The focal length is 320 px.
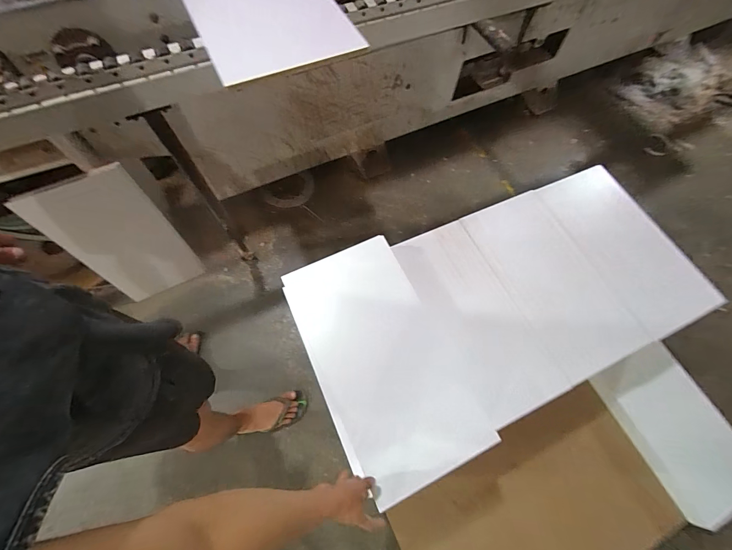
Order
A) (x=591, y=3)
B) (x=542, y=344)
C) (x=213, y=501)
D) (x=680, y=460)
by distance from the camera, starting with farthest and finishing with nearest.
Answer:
(x=591, y=3) > (x=680, y=460) > (x=542, y=344) > (x=213, y=501)

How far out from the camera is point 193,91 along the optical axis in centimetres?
71.5

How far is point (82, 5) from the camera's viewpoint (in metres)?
0.76

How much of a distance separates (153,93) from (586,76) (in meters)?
2.20

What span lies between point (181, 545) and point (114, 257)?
1.24 metres

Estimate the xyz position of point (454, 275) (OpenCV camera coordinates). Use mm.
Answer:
(264, 1, 950)

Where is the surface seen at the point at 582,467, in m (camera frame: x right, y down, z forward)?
(0.695, 0.619, 1.031)

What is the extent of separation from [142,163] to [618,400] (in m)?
2.13

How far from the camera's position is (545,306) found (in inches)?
36.25

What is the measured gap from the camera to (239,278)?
145.4 centimetres

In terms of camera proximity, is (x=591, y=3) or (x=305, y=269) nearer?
(x=305, y=269)

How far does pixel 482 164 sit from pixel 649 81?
1.11m

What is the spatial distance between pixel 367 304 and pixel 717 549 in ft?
5.15

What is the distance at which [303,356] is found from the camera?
1.33 m

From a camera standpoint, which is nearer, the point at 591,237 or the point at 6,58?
the point at 6,58

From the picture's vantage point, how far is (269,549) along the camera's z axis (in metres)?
0.41

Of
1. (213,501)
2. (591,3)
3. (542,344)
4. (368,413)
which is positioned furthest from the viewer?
(591,3)

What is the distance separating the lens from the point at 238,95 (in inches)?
40.70

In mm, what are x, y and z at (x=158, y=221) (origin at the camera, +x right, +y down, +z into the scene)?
(-767, -198, 1183)

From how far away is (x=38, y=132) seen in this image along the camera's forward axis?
66.1 cm

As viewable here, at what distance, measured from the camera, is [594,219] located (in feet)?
3.39

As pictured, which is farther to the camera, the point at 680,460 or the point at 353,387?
the point at 680,460

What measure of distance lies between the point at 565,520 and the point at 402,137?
163.5cm
